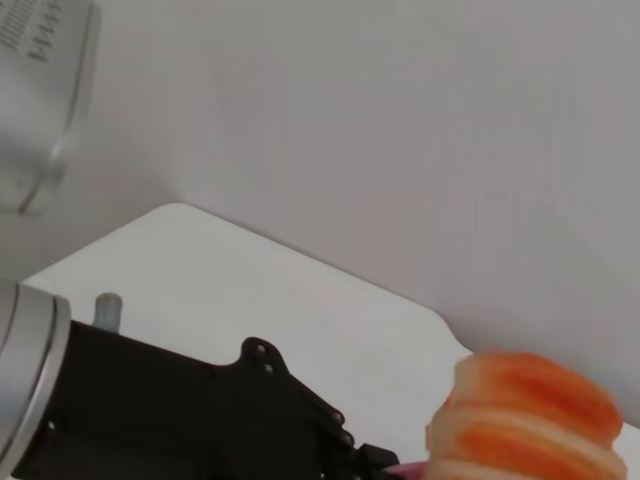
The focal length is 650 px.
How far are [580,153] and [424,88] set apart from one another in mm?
106

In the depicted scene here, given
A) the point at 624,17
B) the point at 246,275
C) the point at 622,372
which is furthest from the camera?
the point at 246,275

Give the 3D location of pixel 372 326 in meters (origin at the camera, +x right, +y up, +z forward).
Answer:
(0.043, -0.072, 0.536)

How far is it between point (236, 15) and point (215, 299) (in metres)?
0.245

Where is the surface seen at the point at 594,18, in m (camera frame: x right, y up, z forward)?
(0.136, 0.110, 0.323)

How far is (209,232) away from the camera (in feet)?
2.266

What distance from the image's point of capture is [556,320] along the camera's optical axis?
1.481 feet

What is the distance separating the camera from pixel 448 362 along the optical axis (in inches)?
19.40

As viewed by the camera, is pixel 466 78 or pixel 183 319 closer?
pixel 466 78

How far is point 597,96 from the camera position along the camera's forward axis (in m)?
0.343

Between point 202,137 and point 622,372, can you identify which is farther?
point 202,137

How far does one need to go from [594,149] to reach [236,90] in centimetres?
30.9

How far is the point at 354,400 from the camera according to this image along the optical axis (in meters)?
0.473

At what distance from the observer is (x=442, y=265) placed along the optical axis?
50.2 cm

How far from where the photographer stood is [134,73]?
66.5cm

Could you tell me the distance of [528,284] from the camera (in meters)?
0.451

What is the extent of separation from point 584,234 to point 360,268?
22.7cm
